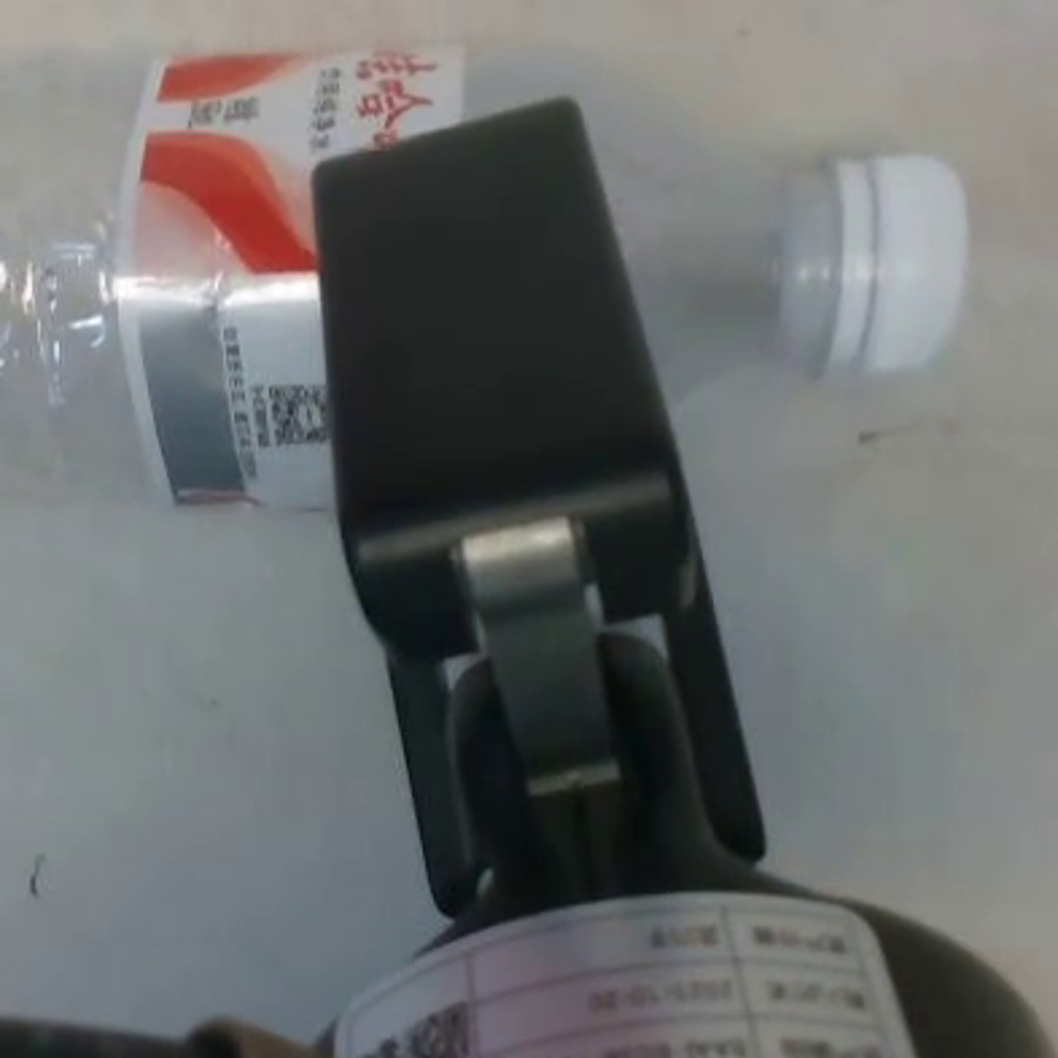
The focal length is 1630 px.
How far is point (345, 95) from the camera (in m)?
0.241
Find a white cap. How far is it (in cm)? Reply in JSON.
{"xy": [897, 208], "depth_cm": 24.0}
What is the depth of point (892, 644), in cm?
34.4
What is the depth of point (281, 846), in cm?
40.1
